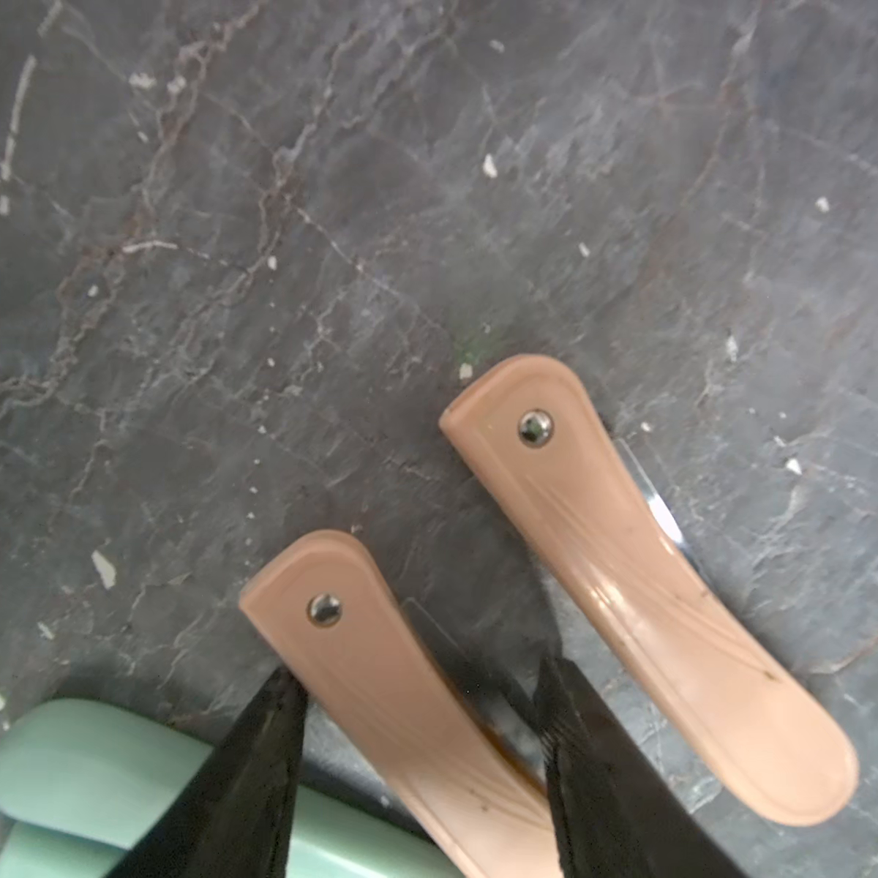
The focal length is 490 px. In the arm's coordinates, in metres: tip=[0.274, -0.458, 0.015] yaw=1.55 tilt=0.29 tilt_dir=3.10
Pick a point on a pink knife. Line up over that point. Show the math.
Pink knife: at (373, 685)
Spot straight below the gripper: (421, 698)
Gap right in the image ≈ -0.007 m
Gap up in the image ≈ 0.011 m
Image right, in the arm's axes = (cos(yaw), sin(yaw)) = (cos(1.55), sin(1.55)) = (0.021, 1.000)
Image up, in the arm's axes = (-sin(yaw), cos(yaw)) = (-1.000, 0.021)
Move = gap right × image right + gap up × image up = -0.007 × (0.021, 1.000) + 0.011 × (-1.000, 0.021) = (-0.011, -0.007) m
Goal = tip + move = (0.274, -0.458) + (-0.011, -0.007) = (0.263, -0.465) m
Length of the move = √((-0.011)² + (-0.007)²) = 0.013 m
Already lined up (within 0.02 m)? 0.013 < 0.02, so yes
